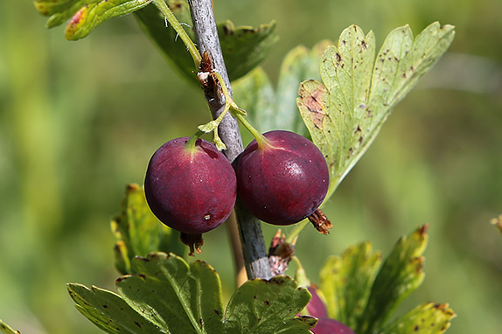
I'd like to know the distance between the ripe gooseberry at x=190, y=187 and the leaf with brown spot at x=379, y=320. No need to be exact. 5 centimetres
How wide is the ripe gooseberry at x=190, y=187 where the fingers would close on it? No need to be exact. 1 centimetre
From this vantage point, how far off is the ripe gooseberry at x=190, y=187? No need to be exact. 16 centimetres
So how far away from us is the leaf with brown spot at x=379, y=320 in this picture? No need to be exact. 20 centimetres
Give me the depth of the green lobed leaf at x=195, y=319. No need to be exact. 16 centimetres
